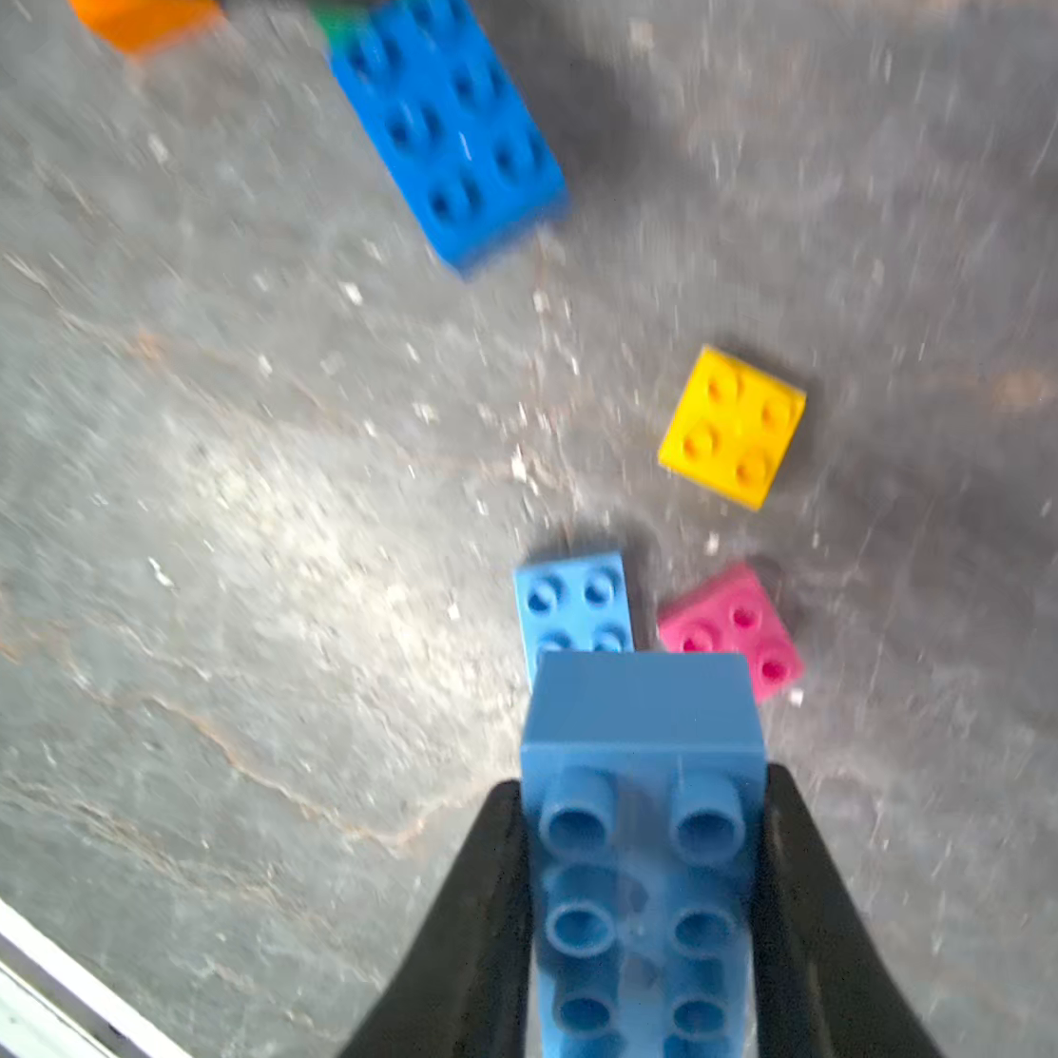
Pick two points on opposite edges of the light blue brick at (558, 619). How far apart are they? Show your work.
Physical span: about 3.1 cm
Opposite edges: (521, 625), (629, 608)
Span in pixels = sqrt((629 - 521)^2 + (625 - 608)^2) = 109 px
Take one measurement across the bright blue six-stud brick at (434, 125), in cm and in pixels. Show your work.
Physical span: about 3.1 cm
Opposite edges: (382, 156), (511, 82)
Span in pixels = sqrt((511 - 382)^2 + (156 - 82)^2) = 149 px
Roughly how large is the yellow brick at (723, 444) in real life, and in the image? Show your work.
Physical span: about 3.3 cm
Opposite edges: (705, 486), (757, 370)
Span in pixels = sqrt((757 - 705)^2 + (486 - 370)^2) = 127 px
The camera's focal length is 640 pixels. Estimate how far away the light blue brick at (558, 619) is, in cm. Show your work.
Depth = focal length * physical span / span in pixels = 640 * 3.1 / 109 = 18.2 cm
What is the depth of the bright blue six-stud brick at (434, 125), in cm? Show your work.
Depth = focal length * physical span / span in pixels = 640 * 3.1 / 149 = 13.3 cm
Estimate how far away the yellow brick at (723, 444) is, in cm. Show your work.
Depth = focal length * physical span / span in pixels = 640 * 3.3 / 127 = 16.6 cm
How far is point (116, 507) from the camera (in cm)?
20.2
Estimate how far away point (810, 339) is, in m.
0.20
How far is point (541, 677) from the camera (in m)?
0.09
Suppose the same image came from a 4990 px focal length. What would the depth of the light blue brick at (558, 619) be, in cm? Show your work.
Depth = focal length * physical span / span in pixels = 4990 * 3.1 / 109 = 141.9 cm
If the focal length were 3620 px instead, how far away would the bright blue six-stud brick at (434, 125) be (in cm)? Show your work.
Depth = focal length * physical span / span in pixels = 3620 * 3.1 / 149 = 75.3 cm
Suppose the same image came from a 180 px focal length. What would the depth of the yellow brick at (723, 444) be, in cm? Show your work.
Depth = focal length * physical span / span in pixels = 180 * 3.3 / 127 = 4.7 cm
